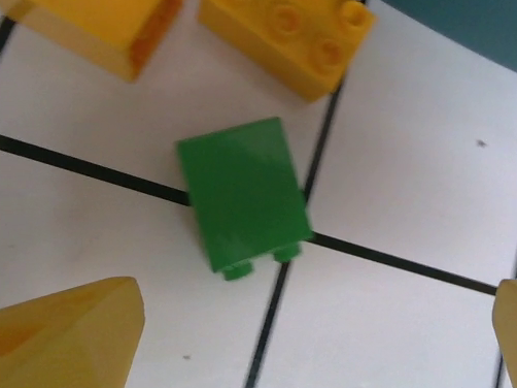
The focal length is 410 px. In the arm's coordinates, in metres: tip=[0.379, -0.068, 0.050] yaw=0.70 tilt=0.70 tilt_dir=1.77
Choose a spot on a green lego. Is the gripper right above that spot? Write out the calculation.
Green lego: at (244, 193)
Going straight down, the gripper lands at: (268, 271)
Offset right in the picture ~ -0.011 m
Offset up in the picture ~ 0.025 m
Picture right, in the arm's axes = (cos(yaw), sin(yaw)) = (cos(0.70), sin(0.70)) = (0.765, 0.644)
Picture up, in the arm's axes = (-sin(yaw), cos(yaw)) = (-0.644, 0.765)
Move = offset right * picture right + offset up * picture up = -0.011 * (0.765, 0.644) + 0.025 * (-0.644, 0.765) = (-0.025, 0.012) m
Target = tip + move = (0.379, -0.068) + (-0.025, 0.012) = (0.354, -0.056) m
Length of the move = sqrt((-0.025)**2 + 0.012**2) = 0.028 m
Lined up (within 0.02 m)? 0.028 >= 0.02, so no
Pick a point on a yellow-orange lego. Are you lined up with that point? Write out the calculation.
Yellow-orange lego: at (271, 3)
Going straight down, the gripper lands at: (268, 271)
Offset right in the picture ~ -0.006 m
Offset up in the picture ~ 0.081 m
Picture right, in the arm's axes = (cos(yaw), sin(yaw)) = (cos(0.70), sin(0.70)) = (0.765, 0.644)
Picture up, in the arm's axes = (-sin(yaw), cos(yaw)) = (-0.644, 0.765)
Move = offset right * picture right + offset up * picture up = -0.006 * (0.765, 0.644) + 0.081 * (-0.644, 0.765) = (-0.057, 0.058) m
Target = tip + move = (0.379, -0.068) + (-0.057, 0.058) = (0.322, -0.010) m
Length of the move = sqrt((-0.057)**2 + 0.058**2) = 0.081 m
Lined up (within 0.02 m)? 0.081 >= 0.02, so no
